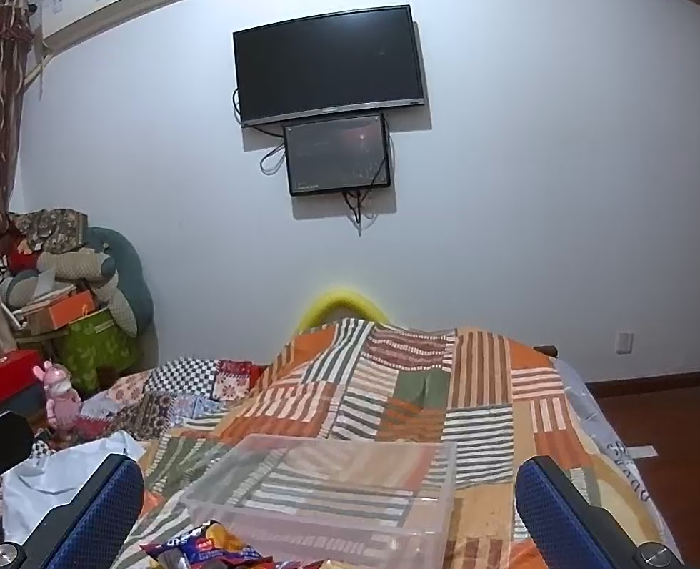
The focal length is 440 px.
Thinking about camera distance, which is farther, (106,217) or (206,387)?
(106,217)

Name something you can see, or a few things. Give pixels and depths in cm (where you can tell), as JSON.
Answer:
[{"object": "clear plastic box", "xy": [335, 494]}, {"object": "blue bag", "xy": [203, 547], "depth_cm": 31.2}]

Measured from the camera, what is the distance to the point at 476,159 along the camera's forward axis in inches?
65.09

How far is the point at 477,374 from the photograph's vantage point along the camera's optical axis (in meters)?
0.849

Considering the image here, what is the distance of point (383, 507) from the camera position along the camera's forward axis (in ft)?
1.487

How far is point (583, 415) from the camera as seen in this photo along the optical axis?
2.366ft

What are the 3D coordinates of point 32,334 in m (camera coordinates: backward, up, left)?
(-1.483, -0.169, 1.314)

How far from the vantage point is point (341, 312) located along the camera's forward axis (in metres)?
1.827

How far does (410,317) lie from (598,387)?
3.118ft

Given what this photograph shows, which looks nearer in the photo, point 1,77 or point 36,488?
point 36,488

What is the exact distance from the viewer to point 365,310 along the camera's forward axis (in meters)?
1.809

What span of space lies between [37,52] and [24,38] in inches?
4.96

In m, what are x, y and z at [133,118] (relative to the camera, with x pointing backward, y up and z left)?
(-1.779, 0.801, 0.981)

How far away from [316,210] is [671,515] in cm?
171.8

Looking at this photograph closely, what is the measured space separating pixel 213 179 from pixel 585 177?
154.9 centimetres

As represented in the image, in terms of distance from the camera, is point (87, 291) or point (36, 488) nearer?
point (36, 488)

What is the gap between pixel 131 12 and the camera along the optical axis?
5.431 ft

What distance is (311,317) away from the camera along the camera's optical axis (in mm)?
1841
